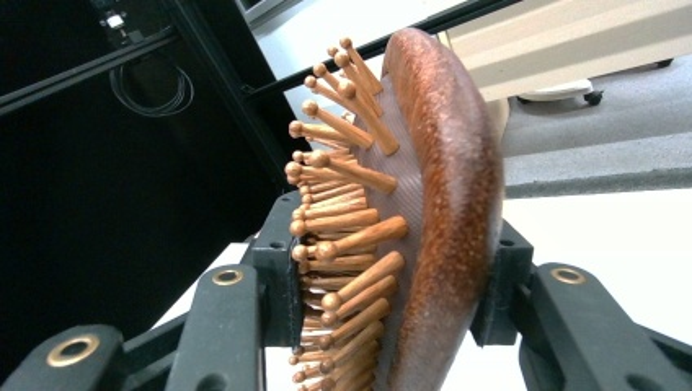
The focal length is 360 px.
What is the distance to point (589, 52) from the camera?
1.05 metres

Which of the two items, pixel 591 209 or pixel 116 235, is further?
pixel 116 235

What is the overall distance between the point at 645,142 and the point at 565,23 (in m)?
0.53

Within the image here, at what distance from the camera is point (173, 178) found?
4.262 feet

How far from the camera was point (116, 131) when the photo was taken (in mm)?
1164

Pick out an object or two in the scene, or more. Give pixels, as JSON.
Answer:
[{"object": "hairbrush", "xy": [425, 228]}]

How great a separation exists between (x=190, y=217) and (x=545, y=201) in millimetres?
1261

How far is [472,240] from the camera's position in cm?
6.2

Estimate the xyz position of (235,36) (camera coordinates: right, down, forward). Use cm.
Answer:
(-40.2, -58.4, 129.9)

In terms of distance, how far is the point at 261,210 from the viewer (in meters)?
1.58

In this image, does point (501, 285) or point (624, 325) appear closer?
point (624, 325)

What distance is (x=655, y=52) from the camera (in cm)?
98.7

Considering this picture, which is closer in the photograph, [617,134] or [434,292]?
[434,292]

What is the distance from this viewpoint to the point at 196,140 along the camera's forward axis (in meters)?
1.37

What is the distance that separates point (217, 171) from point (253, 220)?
0.26 m

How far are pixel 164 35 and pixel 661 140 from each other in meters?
1.75

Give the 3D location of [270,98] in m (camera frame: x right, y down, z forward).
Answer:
(-0.280, -0.361, 1.323)

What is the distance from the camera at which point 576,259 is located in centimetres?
27.9
